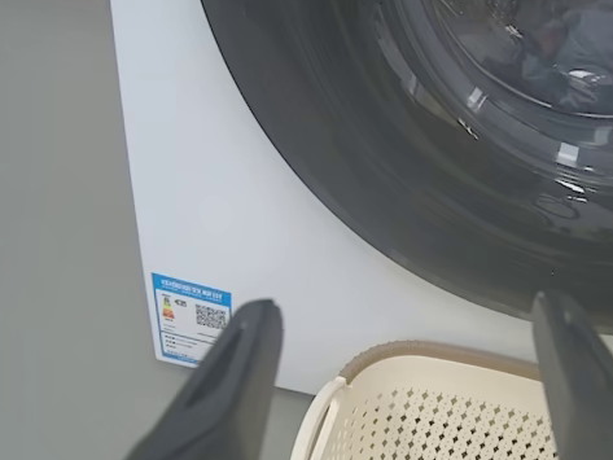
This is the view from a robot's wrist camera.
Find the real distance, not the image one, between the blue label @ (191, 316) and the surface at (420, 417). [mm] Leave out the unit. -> 208
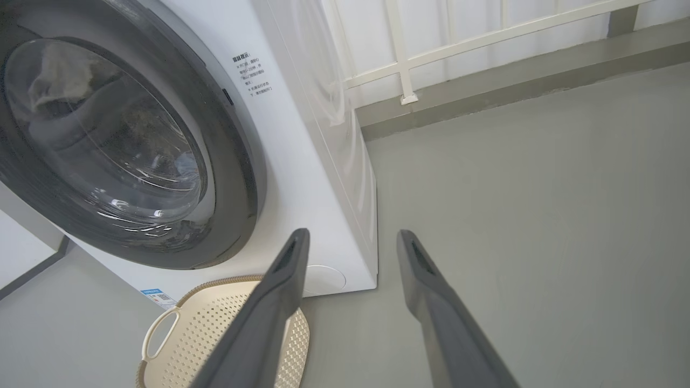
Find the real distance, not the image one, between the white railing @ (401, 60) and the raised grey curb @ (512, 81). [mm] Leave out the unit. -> 411
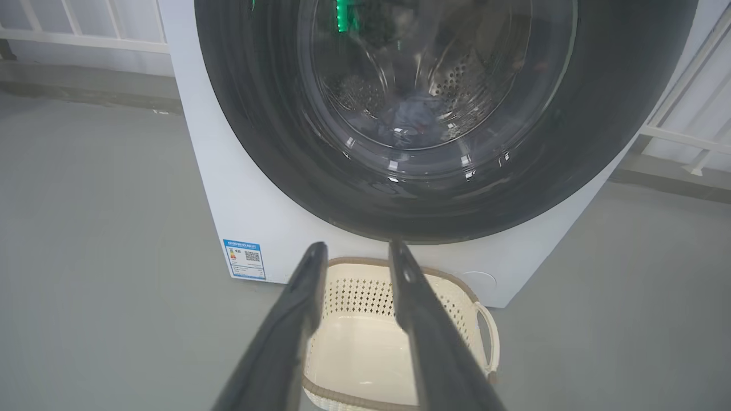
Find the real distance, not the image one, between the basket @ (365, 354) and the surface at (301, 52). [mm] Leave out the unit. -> 491
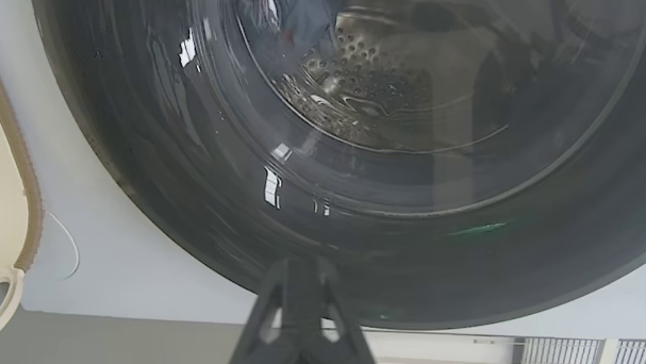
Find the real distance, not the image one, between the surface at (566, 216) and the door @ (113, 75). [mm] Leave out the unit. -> 325
